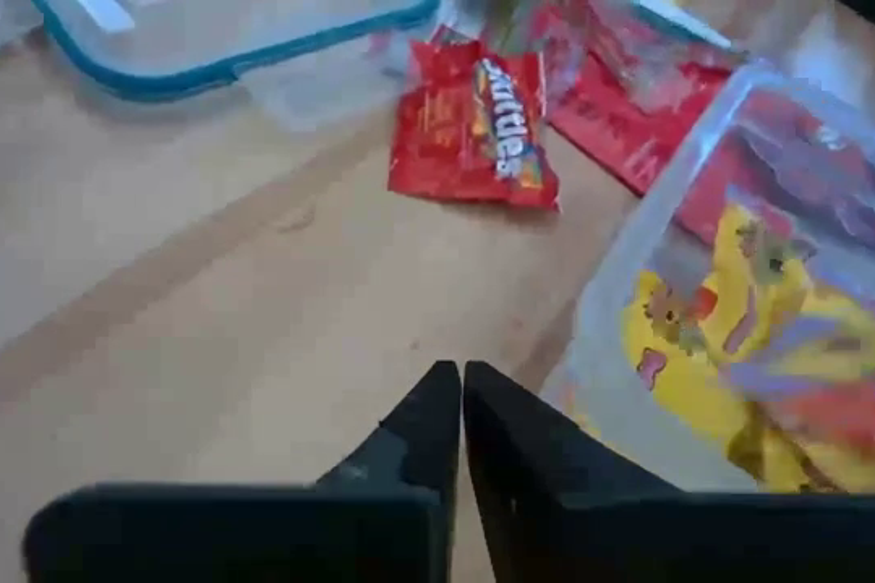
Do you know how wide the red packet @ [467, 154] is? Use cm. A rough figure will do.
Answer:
6
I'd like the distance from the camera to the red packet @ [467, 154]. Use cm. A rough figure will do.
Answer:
22
